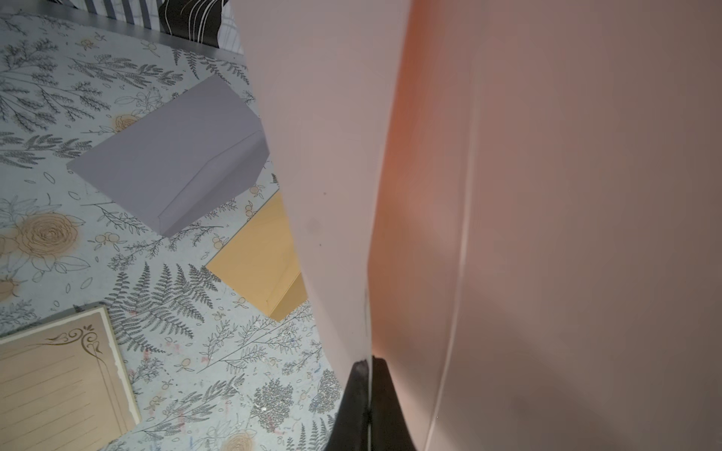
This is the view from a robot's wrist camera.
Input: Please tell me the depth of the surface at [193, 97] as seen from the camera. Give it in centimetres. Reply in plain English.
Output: The depth of the surface at [193, 97] is 36.8 centimetres.
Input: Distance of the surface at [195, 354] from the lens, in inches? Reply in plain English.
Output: From the viewpoint of this photo, the surface at [195, 354] is 12.6 inches away.
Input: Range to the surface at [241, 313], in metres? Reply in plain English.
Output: From the viewpoint of this photo, the surface at [241, 313] is 0.358 metres away.
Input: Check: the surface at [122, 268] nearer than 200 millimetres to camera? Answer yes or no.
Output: No
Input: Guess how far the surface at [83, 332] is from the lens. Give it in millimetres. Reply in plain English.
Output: The camera is separated from the surface at [83, 332] by 262 millimetres.
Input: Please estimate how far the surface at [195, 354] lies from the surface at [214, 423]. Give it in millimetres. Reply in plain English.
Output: The distance separating the surface at [195, 354] and the surface at [214, 423] is roughly 85 millimetres.
